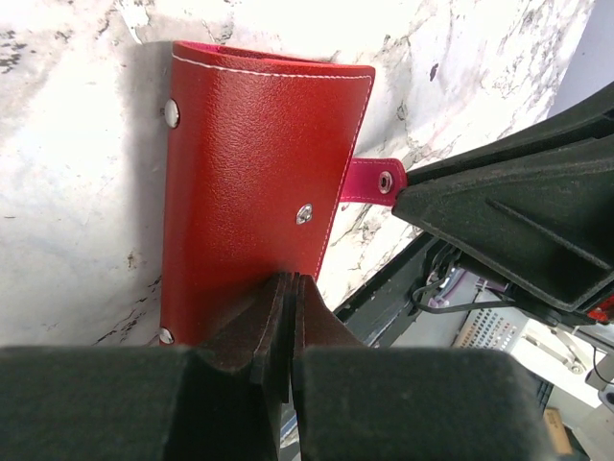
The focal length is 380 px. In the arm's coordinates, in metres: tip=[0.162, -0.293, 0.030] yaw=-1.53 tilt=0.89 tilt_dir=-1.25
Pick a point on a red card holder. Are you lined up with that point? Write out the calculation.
Red card holder: pixel (263, 136)
Going straight down, the gripper lands at: (258, 261)
Offset right in the image ≈ -0.012 m
Offset up in the image ≈ 0.066 m
Image right, in the arm's axes = (cos(yaw), sin(yaw)) = (cos(-1.53), sin(-1.53)) = (0.041, -0.999)
Image up, in the arm's axes = (-sin(yaw), cos(yaw)) = (0.999, 0.041)
Move = offset right × image right + offset up × image up = -0.012 × (0.041, -0.999) + 0.066 × (0.999, 0.041) = (0.065, 0.015) m
New position = tip + move = (0.162, -0.293) + (0.065, 0.015) = (0.227, -0.278) m
Distance to move = √(0.065² + 0.015²) = 0.067 m
Lined up (within 0.02 m)? 0.067 ≥ 0.02, so no
